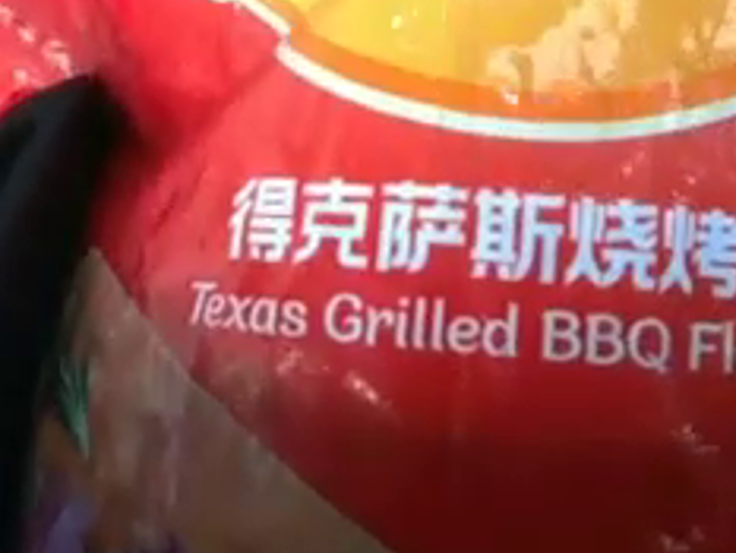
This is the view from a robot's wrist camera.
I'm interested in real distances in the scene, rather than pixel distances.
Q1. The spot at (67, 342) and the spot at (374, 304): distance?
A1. 3.1 centimeters

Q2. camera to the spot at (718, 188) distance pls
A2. 7.8 centimeters

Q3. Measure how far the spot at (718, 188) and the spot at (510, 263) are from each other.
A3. 1.7 centimeters

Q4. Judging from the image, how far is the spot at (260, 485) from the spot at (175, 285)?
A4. 1.8 centimeters

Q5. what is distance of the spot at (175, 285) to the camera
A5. 8.7 centimeters

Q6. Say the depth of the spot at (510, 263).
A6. 7.9 centimeters

